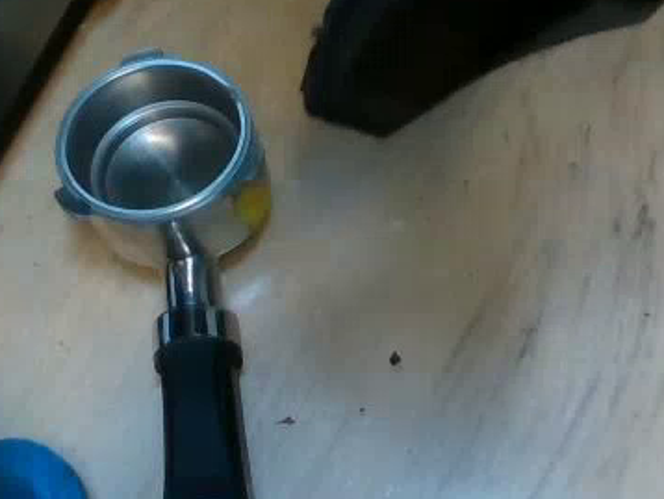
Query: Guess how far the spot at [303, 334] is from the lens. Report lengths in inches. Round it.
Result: 14 inches
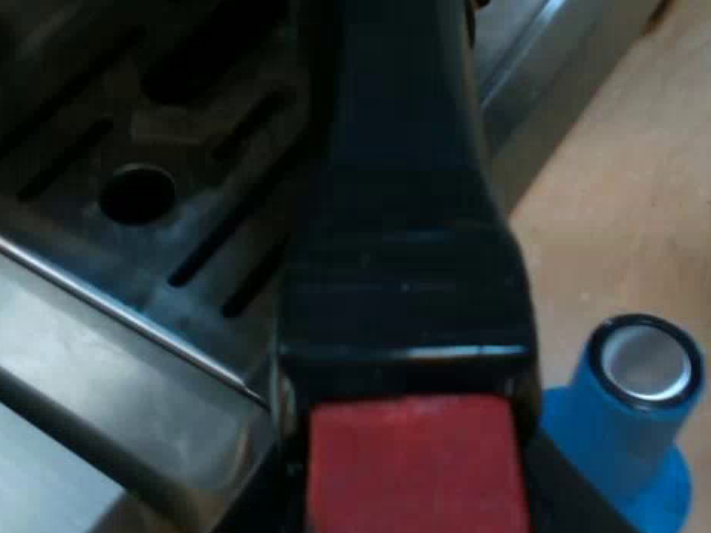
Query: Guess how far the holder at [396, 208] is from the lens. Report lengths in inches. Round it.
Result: 4 inches
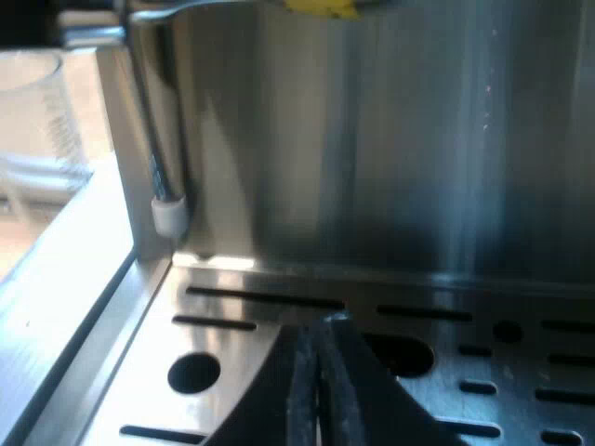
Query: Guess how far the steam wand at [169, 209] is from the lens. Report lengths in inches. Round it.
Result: 9 inches
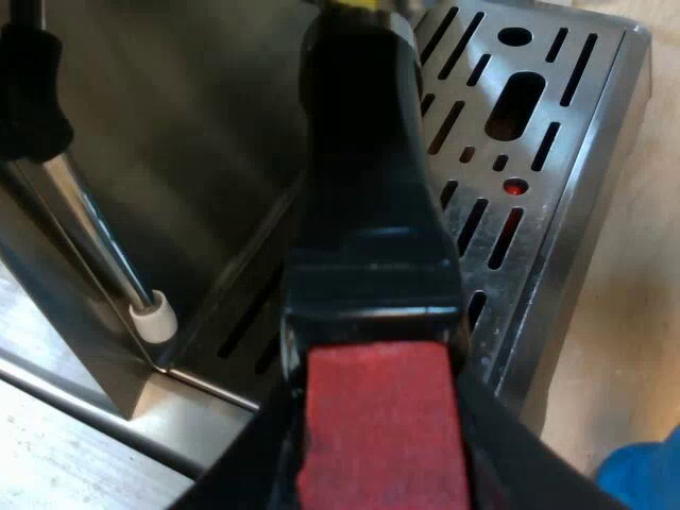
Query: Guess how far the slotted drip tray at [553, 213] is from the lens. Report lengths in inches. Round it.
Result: 11 inches
